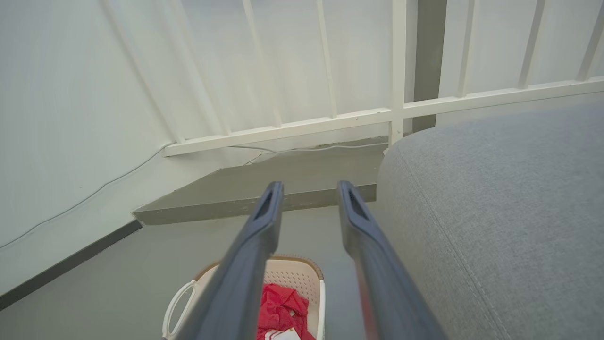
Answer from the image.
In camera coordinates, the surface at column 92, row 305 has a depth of 62 cm.
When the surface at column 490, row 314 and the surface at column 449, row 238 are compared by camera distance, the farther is the surface at column 449, row 238.
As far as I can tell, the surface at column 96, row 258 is 79 cm from the camera.
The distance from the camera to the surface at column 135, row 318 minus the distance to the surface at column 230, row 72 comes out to -35 cm.
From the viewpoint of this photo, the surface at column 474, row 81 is 72 cm away.
